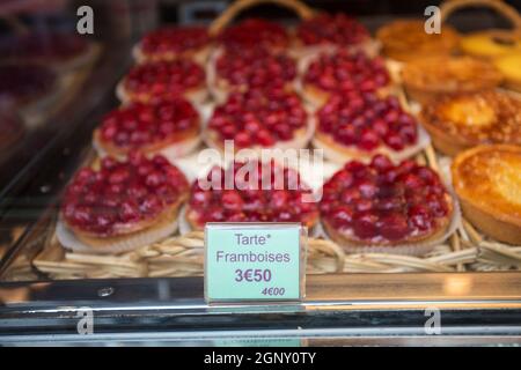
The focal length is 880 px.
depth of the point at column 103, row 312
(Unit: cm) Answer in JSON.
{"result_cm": 56.7}
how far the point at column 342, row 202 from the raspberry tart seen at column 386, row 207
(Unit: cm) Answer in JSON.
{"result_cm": 3.4}
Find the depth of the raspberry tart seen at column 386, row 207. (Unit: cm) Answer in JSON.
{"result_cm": 65.6}
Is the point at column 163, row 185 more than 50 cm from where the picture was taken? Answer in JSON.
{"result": true}
